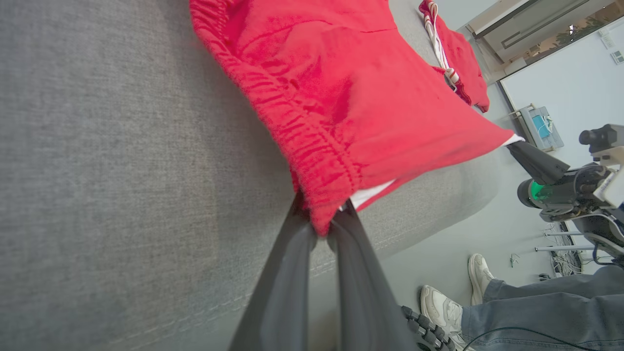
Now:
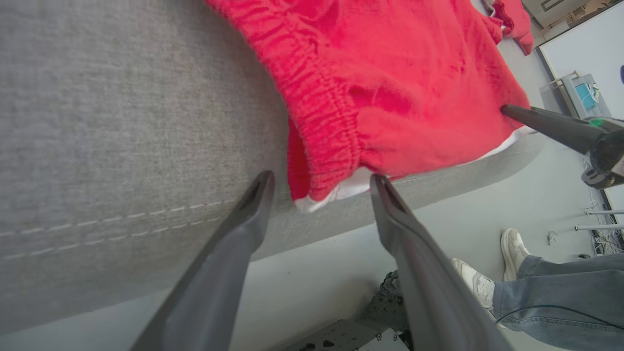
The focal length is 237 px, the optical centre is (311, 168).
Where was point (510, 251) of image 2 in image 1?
[476, 275]
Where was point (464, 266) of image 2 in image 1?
[435, 292]
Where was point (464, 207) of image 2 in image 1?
[435, 235]
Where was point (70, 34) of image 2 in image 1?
[181, 200]
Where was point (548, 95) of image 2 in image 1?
[509, 124]
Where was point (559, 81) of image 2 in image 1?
[518, 112]
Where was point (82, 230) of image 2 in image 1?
[184, 328]
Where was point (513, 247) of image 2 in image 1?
[478, 271]
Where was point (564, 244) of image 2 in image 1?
[526, 266]
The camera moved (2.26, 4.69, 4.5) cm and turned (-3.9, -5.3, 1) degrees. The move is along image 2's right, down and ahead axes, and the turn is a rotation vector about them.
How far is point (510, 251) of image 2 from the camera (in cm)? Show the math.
In image 1: (476, 275)
Lens distortion: too large to triangulate
Estimated depth ≈ 80.2 cm
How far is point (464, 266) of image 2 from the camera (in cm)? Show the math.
In image 1: (435, 292)
Lens distortion: small
Corrected for the turn = (435, 292) rotated by (3.9, 5.3, -1) degrees = (462, 276)
Parallax in y = 276 − 266 = 10 px
Pixels from centre = 276 − 168 = 108 px
Depth = (focal length × move down − pixels from centre × move ahead) / parallax = (237 × 4.69 − 108 × 4.5) / 10 = (1111.53 − 486) / 10 = 625.53 / 10 = 62.6 cm
